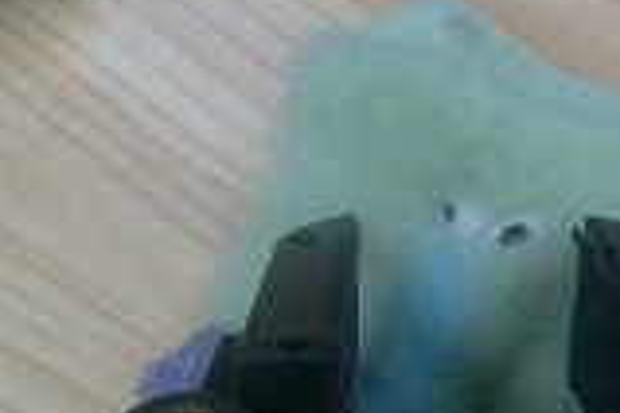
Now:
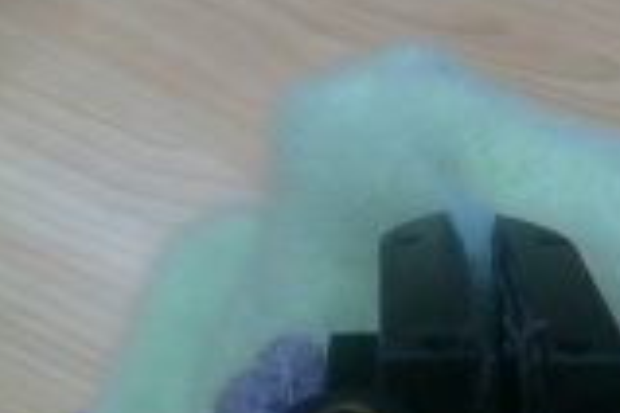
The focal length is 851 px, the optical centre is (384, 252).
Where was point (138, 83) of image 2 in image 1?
out of view
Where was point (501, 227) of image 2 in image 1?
moved
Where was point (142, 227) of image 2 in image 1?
out of view
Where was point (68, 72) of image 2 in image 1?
out of view
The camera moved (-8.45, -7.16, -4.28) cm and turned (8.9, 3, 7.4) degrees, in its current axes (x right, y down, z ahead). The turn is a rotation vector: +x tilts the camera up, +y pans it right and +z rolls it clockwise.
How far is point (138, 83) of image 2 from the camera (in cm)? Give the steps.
In image 1: out of view, so can't triangulate
Depth ~ 27.1 cm
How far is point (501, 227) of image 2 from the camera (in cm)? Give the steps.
In image 1: it moved, so can't triangulate
Depth ~ 9.9 cm
